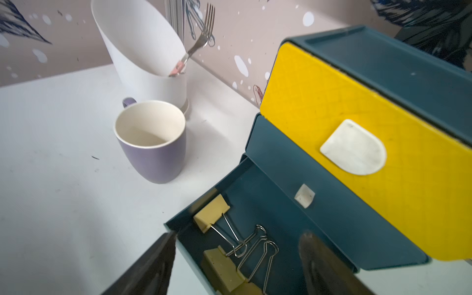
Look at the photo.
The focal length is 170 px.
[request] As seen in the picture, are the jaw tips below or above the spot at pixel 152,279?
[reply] above
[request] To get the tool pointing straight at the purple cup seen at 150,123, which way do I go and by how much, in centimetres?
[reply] left by 12.7 centimetres / up by 0.8 centimetres
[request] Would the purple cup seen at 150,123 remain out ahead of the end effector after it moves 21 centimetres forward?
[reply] no
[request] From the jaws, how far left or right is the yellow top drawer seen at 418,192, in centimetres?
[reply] right by 12.0 centimetres
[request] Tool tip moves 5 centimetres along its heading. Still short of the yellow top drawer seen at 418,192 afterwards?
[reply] no
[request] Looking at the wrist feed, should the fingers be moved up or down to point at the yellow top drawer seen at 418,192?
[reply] up
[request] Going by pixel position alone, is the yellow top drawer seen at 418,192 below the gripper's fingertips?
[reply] no
